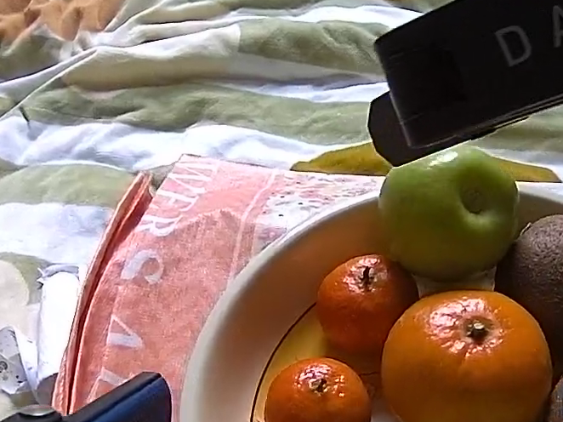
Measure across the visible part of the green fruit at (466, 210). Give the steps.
True size ≈ 5.1 cm
Edge pixels: (385, 233), (517, 196)
Size in pixels = √((517 − 385)² + (233 − 196)²) = 137 px
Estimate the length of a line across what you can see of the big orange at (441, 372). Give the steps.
True size ≈ 5.6 cm
Edge pixels: (383, 386), (547, 348)
Size in pixels = √((547 − 383)² + (386 − 348)²) = 168 px
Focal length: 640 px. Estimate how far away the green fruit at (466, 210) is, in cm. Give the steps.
Depth = focal length × true size ÷ size in pixels = 640 × 5.1 ÷ 137 = 23.8 cm
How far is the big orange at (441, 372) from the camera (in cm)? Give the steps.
Depth = focal length × true size ÷ size in pixels = 640 × 5.6 ÷ 168 = 21.3 cm
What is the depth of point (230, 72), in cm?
71.7
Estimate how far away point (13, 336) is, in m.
0.48
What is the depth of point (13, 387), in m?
0.46
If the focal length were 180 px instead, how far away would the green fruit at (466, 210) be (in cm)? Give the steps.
Depth = focal length × true size ÷ size in pixels = 180 × 5.1 ÷ 137 = 6.7 cm
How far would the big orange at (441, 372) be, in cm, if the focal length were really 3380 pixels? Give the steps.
Depth = focal length × true size ÷ size in pixels = 3380 × 5.6 ÷ 168 = 112.7 cm
